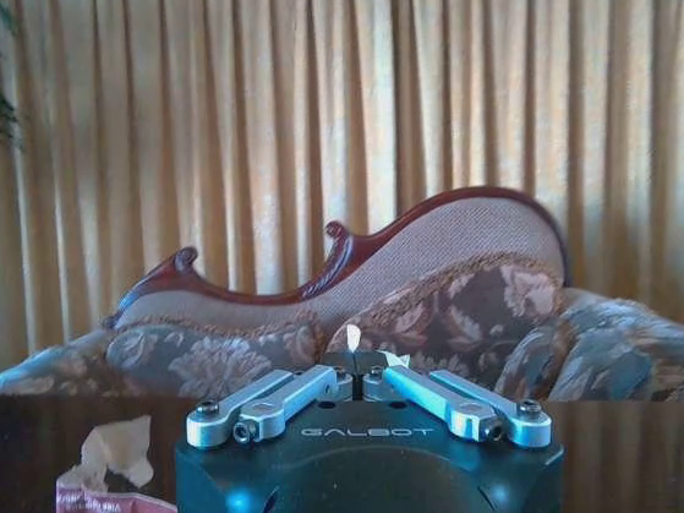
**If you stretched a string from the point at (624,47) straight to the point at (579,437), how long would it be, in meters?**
~2.23 m

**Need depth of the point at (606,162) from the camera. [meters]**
~2.17 m

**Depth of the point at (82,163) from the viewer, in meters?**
~2.31 m

